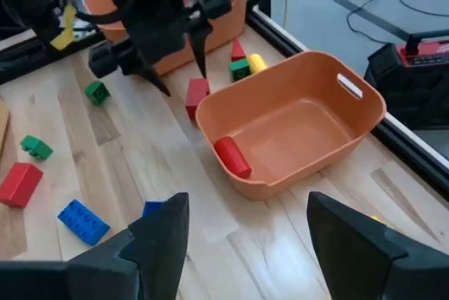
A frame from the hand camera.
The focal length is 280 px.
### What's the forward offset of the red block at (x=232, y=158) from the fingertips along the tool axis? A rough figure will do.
10 in.

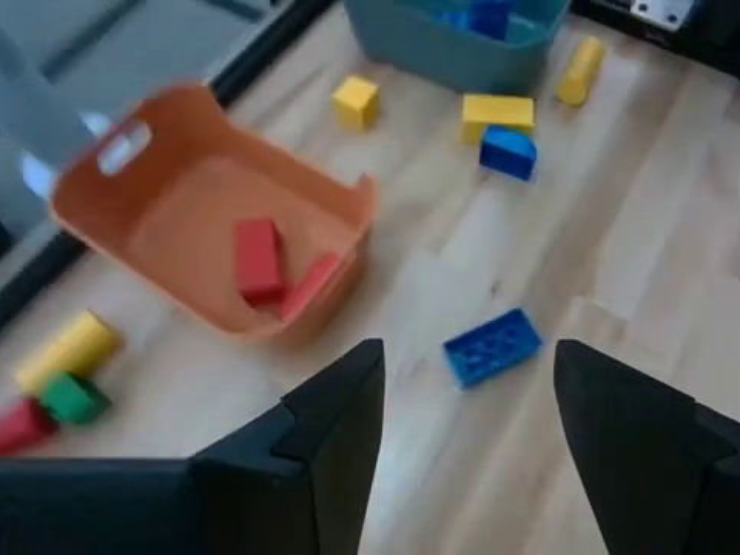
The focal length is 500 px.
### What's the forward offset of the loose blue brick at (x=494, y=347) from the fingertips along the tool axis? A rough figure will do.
9 in.

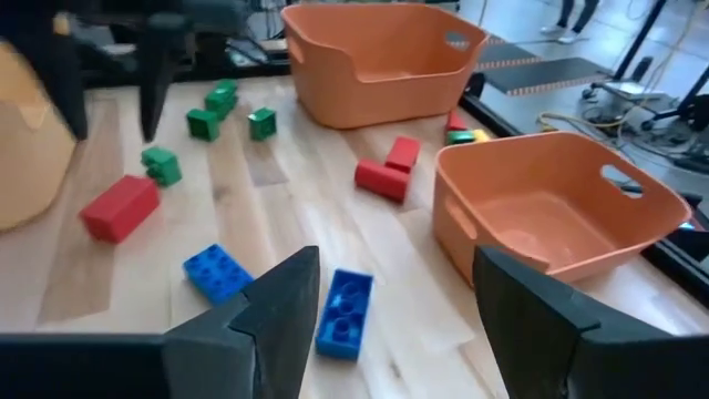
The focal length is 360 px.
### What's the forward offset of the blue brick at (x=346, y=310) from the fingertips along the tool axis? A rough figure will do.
5 in.

